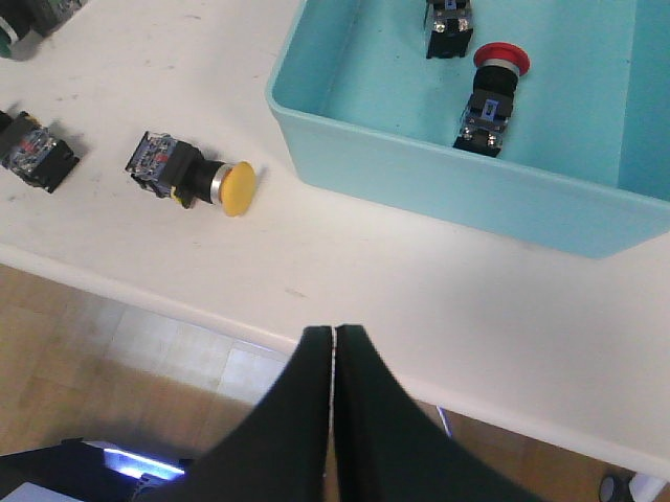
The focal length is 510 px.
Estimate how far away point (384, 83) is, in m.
0.411
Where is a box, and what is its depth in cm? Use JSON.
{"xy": [366, 110], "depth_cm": 40.3}
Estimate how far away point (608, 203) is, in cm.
27.3
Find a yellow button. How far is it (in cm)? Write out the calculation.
Location: (238, 188)
Opposite edges: (229, 214), (246, 162)
Apparent size = √((246 − 229)² + (214 − 162)²) = 55 px
Actual size ≈ 3.8 cm
Depth = focal length × actual size ÷ apparent size = 510 × 3.8 ÷ 55 = 35.2 cm
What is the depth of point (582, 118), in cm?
39.6
